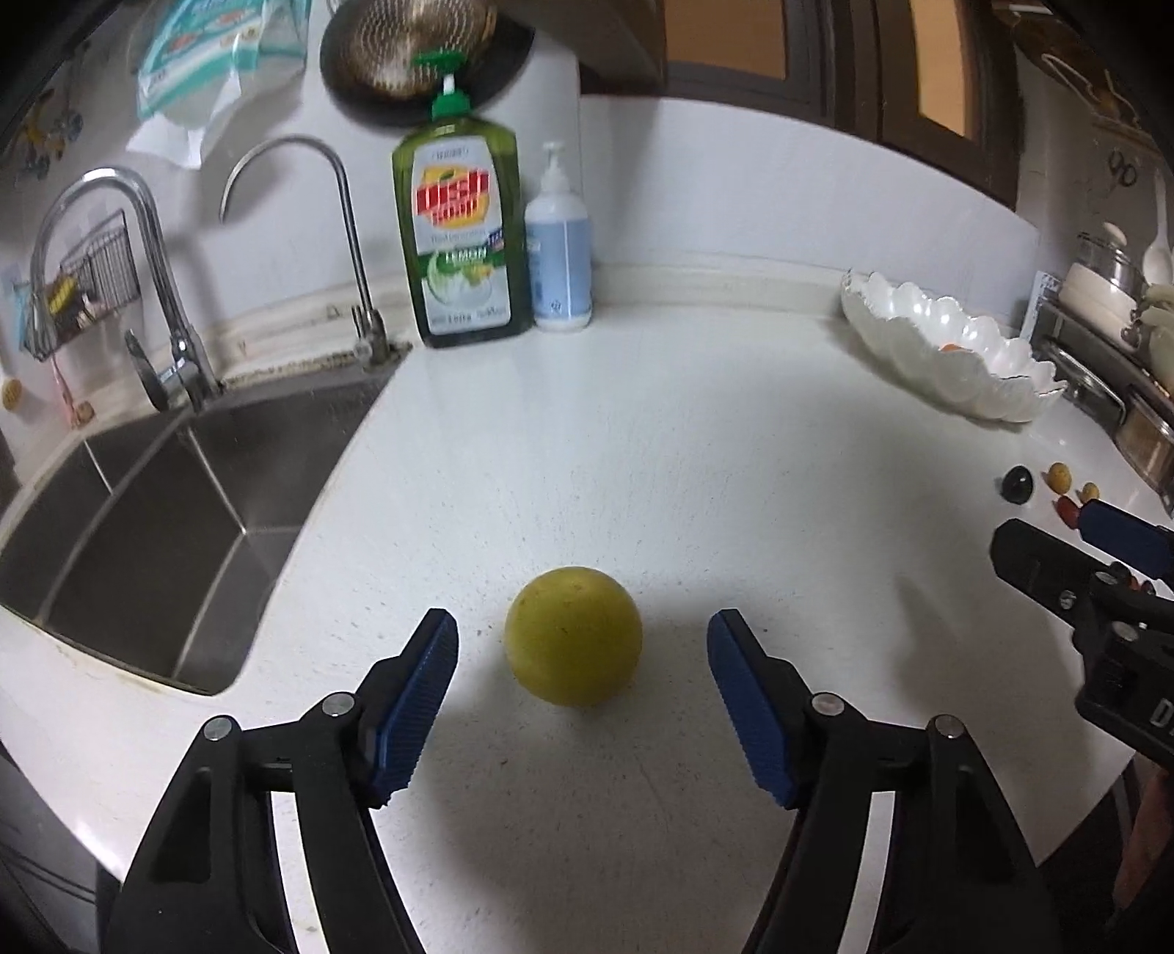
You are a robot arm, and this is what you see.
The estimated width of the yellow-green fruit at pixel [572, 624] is 44 mm.
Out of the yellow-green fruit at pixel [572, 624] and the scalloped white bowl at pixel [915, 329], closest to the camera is the yellow-green fruit.
